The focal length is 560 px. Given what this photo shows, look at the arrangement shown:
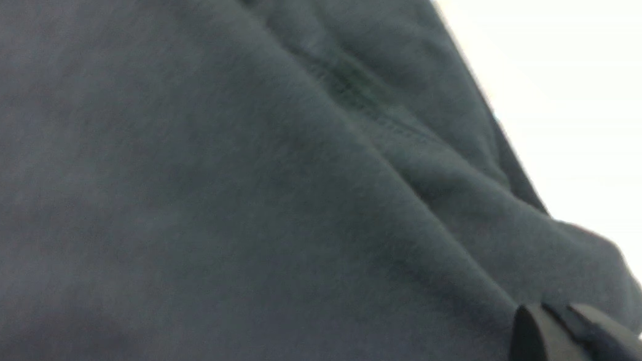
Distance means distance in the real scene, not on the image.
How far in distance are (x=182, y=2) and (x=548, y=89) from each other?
0.128 meters

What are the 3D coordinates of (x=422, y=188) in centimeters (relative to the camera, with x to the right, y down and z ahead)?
(3.1, 0.3, 17.1)

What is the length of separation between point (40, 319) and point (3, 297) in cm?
1.2

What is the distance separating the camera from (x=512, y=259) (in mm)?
165

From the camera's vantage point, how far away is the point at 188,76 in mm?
170

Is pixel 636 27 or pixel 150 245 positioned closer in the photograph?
pixel 150 245

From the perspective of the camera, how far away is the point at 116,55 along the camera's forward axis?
17.1 cm

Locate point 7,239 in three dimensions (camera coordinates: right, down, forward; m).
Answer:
(-0.089, 0.017, 0.161)

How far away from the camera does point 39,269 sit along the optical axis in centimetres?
15.9

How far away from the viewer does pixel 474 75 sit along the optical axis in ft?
0.626

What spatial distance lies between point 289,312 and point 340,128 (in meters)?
0.056

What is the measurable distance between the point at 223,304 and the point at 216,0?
0.091 metres

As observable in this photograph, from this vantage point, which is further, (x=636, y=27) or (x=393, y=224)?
(x=636, y=27)

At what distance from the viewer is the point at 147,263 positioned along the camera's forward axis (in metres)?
0.162

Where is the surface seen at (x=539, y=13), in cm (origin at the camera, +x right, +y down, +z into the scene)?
(7.7, -5.8, 19.5)

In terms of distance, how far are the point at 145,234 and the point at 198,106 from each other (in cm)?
4.1

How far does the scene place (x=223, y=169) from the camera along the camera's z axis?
0.552ft

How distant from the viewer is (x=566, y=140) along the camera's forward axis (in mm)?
202

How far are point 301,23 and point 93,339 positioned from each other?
0.114 m

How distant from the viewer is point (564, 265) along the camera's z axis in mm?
165
